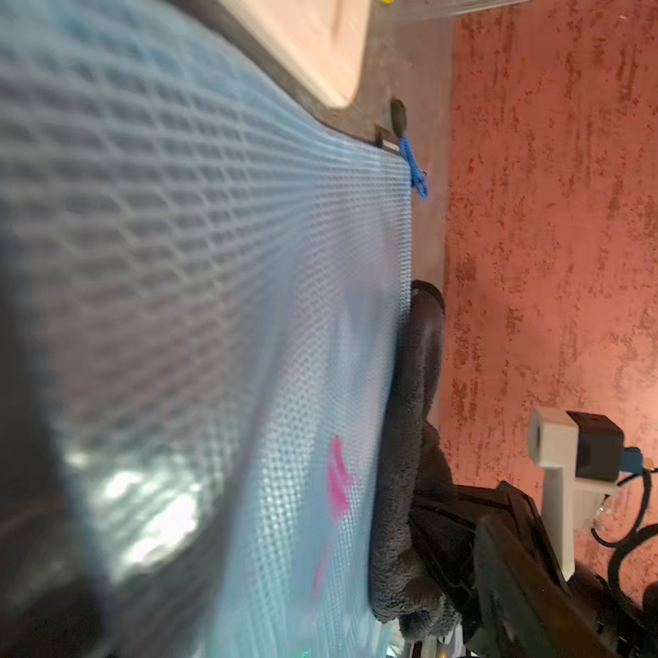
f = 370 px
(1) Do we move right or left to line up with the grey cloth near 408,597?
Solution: The grey cloth near 408,597? right.
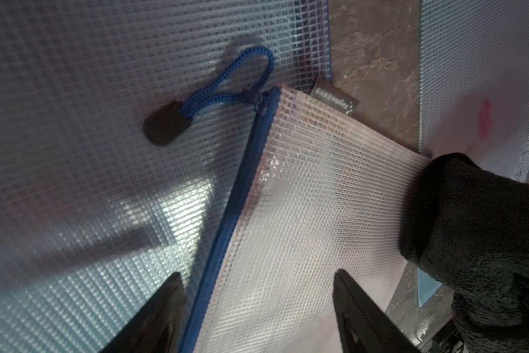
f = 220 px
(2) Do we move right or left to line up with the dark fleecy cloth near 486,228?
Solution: The dark fleecy cloth near 486,228? right.
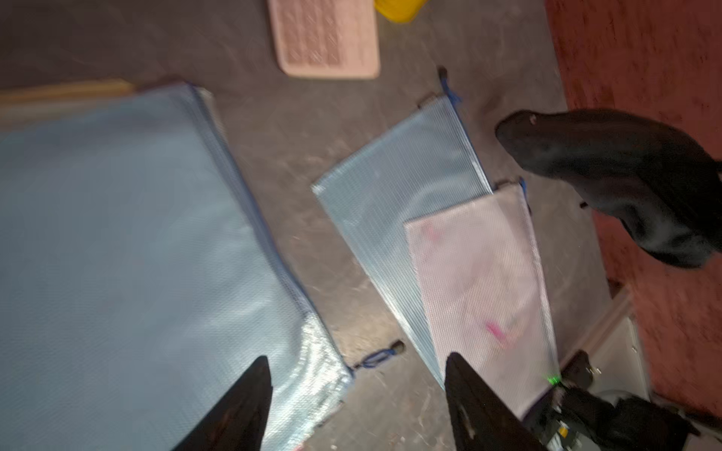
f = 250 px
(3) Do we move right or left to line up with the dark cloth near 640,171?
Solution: The dark cloth near 640,171? right.
